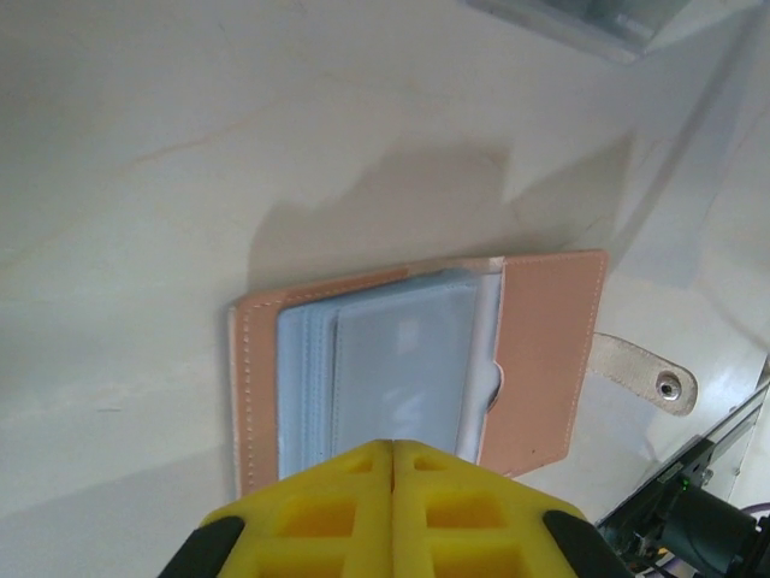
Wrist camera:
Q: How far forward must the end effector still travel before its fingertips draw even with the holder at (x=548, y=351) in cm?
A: 10.3 centimetres
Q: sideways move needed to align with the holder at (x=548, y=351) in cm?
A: right 6.8 centimetres
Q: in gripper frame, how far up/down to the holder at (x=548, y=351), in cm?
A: down 4.1 centimetres
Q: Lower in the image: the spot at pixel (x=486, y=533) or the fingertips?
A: the spot at pixel (x=486, y=533)
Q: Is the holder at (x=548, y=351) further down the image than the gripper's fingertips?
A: no
